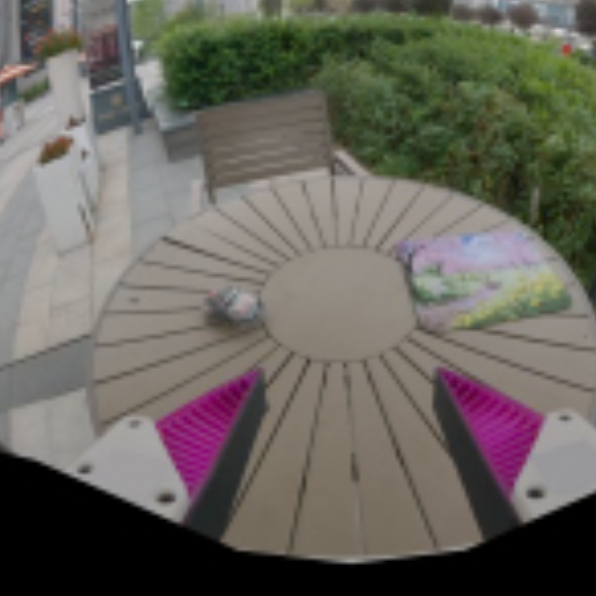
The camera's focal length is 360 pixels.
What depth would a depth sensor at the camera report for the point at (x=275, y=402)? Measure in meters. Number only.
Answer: 0.43
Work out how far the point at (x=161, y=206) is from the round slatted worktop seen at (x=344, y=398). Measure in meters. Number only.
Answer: 2.51
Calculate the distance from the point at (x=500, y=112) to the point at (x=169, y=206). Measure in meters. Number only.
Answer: 2.37
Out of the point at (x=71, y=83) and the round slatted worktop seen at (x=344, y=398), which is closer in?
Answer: round slatted worktop seen at (x=344, y=398)
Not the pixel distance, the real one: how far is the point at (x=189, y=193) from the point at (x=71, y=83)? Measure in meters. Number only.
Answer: 3.78
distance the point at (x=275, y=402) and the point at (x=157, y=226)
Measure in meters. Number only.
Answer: 2.21
